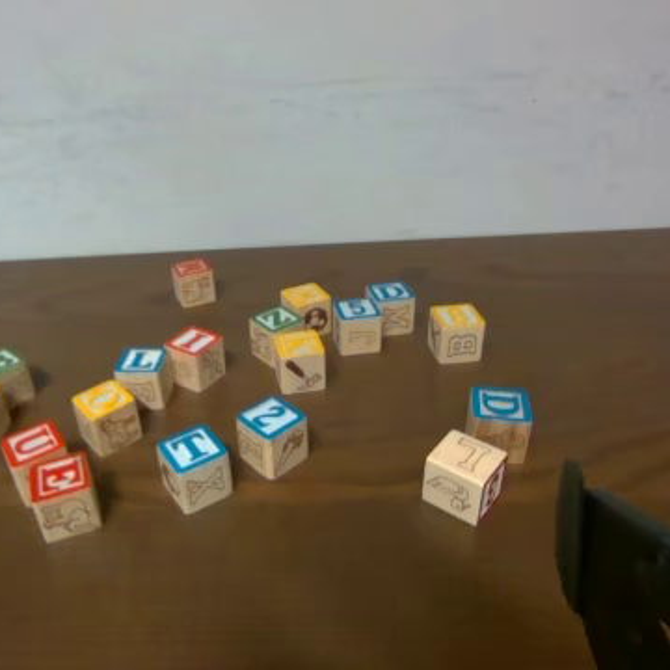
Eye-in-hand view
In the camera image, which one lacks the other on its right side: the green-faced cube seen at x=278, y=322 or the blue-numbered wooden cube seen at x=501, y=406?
the blue-numbered wooden cube
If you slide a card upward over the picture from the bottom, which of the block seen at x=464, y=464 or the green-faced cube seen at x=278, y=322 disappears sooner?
the block
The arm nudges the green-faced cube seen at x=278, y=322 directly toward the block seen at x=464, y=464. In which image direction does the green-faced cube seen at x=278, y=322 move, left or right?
right
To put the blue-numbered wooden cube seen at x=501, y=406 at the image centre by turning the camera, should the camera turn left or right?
right
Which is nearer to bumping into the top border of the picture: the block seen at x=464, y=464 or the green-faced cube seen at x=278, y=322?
the green-faced cube
